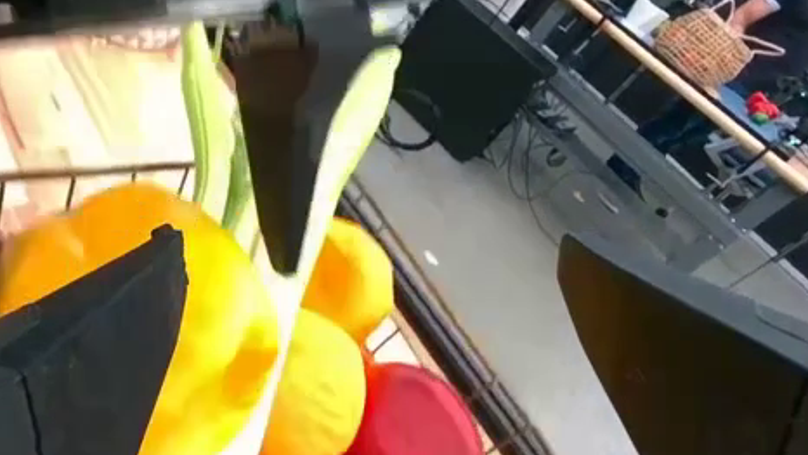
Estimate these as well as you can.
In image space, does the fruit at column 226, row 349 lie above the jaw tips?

no

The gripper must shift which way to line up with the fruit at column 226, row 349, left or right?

left

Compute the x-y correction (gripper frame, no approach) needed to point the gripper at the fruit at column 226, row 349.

left: 3.8 cm, down: 4.5 cm

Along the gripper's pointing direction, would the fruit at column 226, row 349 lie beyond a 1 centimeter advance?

yes

